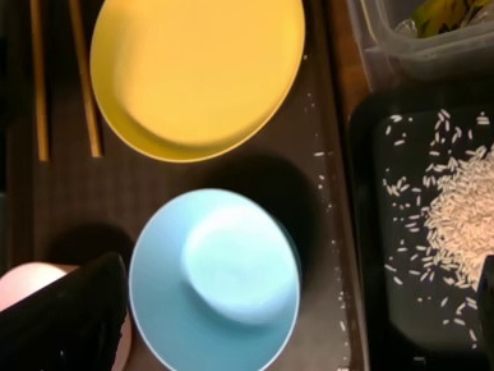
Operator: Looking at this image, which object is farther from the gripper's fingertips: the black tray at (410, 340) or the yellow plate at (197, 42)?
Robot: The yellow plate.
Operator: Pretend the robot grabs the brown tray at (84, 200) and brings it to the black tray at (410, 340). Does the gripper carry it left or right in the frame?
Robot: Right.
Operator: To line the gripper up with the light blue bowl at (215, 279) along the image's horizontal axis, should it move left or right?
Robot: Left.
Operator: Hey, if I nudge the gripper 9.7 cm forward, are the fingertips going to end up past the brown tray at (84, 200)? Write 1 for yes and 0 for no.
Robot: 0
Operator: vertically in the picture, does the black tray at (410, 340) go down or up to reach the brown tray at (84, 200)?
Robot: Up.
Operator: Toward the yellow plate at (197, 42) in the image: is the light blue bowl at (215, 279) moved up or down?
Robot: Up.
